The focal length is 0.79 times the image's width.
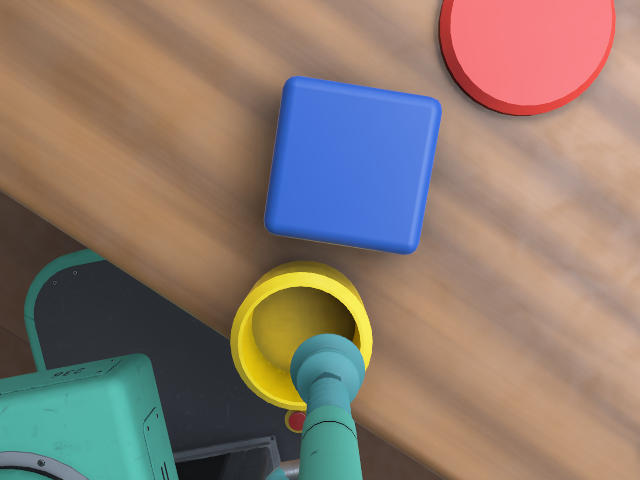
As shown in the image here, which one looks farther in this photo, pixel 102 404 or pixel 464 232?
pixel 102 404

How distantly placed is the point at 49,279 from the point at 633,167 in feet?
2.79

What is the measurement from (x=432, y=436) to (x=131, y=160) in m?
0.27

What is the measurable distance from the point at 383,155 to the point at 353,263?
0.08m

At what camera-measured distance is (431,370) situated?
0.34 meters

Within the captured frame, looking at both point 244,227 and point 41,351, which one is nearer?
point 244,227

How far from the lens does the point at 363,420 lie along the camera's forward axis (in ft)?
1.11

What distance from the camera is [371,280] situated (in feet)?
1.08

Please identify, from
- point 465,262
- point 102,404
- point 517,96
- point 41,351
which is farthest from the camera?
point 41,351

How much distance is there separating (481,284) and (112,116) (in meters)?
0.26

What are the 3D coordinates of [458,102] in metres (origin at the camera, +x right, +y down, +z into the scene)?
(0.086, -0.086, 0.318)

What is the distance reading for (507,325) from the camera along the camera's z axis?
13.07 inches

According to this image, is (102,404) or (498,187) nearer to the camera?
(498,187)

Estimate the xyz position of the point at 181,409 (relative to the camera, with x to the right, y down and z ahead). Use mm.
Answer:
(-238, 292, 878)

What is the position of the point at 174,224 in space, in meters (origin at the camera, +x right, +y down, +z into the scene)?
(-0.093, -0.010, 0.325)

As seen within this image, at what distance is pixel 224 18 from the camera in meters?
0.31

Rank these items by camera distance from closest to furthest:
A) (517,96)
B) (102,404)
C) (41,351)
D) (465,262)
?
(517,96) < (465,262) < (102,404) < (41,351)

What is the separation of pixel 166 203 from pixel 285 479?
219mm

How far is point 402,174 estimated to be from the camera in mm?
280

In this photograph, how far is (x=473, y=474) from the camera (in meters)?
0.34

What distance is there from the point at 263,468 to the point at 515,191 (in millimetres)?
651

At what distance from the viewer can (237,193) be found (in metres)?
0.32

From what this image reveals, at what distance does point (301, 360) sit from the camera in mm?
220
